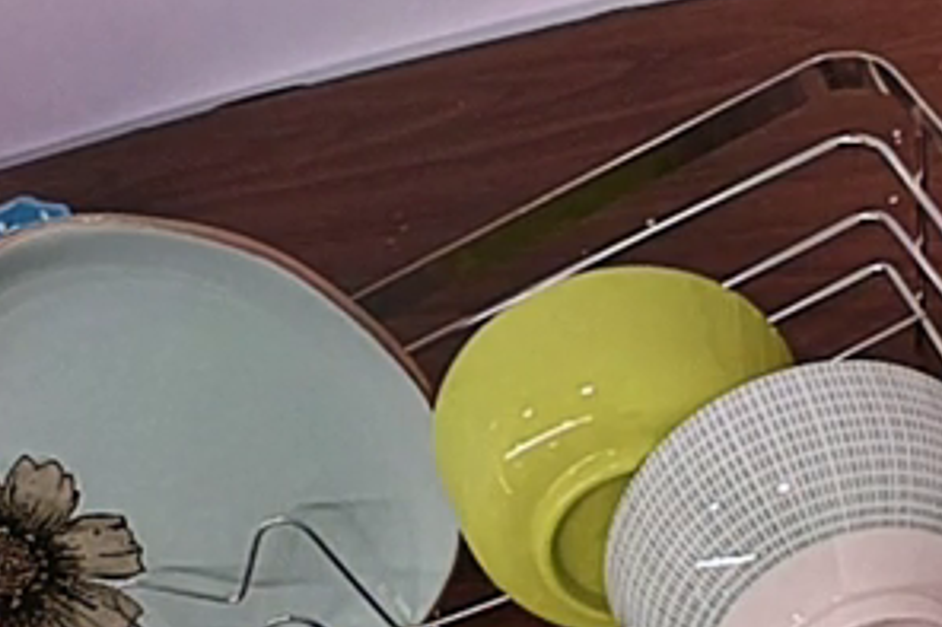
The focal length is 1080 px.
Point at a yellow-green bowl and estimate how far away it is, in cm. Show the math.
Pixel: (574, 383)
Endpoints: (485, 569), (682, 272)
Apparent size = √((682 − 485)² + (569 − 272)²) = 356 px
True size ≈ 9.9 cm
Distance = focal length × true size / apparent size = 1080 × 9.9 / 356 = 30.0 cm
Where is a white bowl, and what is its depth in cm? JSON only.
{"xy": [816, 542], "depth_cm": 22.3}
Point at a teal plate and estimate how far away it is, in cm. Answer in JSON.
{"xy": [221, 405], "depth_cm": 32.4}
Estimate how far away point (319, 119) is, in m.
0.646
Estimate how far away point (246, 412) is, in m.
0.326
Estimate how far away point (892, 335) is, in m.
0.374
